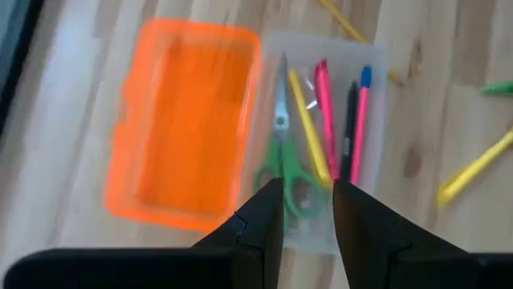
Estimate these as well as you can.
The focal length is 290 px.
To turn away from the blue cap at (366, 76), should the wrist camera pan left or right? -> Left
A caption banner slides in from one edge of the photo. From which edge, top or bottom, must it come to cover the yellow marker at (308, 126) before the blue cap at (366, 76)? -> Bottom
